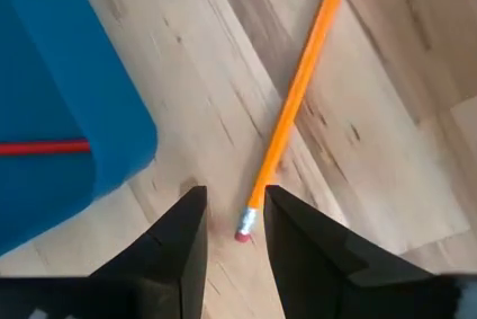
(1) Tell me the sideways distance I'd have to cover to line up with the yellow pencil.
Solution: 9 millimeters to the right.
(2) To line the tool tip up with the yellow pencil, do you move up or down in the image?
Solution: Down.
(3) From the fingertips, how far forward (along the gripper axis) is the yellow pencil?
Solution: 57 millimeters.
